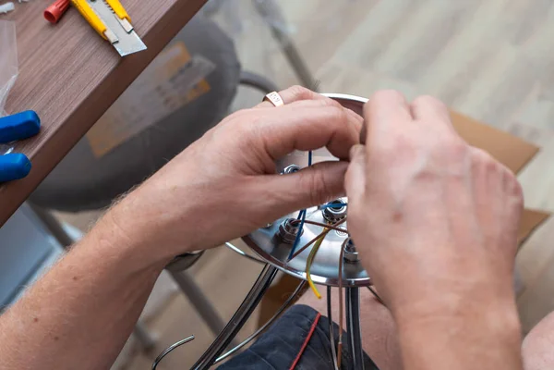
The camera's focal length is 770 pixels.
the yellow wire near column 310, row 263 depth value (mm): 535
